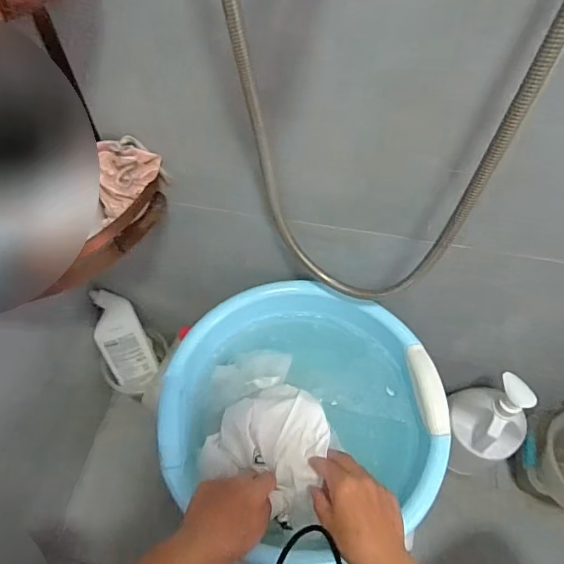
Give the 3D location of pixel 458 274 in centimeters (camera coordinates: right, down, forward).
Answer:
(31.5, -1.5, 85.1)

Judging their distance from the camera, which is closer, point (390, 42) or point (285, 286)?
point (390, 42)

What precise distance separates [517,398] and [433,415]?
0.851 feet

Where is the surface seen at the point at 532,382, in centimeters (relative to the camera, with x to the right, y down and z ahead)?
(46.3, 18.4, 89.4)

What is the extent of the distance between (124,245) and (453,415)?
66.6 cm

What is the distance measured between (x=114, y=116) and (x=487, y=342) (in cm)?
74.0

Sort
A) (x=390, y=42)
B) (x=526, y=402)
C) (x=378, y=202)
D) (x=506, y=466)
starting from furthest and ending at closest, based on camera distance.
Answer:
(x=506, y=466), (x=526, y=402), (x=378, y=202), (x=390, y=42)

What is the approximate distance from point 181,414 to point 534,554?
2.374ft

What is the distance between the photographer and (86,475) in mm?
960

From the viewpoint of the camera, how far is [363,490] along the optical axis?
502mm

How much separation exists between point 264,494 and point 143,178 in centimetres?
37.5

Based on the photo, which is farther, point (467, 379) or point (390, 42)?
point (467, 379)

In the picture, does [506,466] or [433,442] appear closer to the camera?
[433,442]

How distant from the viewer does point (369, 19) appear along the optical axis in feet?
1.286

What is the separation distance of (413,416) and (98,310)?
1.980 ft

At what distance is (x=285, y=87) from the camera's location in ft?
1.475

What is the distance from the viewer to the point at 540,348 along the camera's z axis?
865mm

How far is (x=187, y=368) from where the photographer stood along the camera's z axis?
0.612 meters

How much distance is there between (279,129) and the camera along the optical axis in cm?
49.0

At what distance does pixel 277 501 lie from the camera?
563mm

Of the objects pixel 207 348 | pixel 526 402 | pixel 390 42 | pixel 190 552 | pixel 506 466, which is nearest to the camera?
pixel 390 42

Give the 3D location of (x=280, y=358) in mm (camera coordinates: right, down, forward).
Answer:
(-3, 111, 691)

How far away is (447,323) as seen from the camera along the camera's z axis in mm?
883
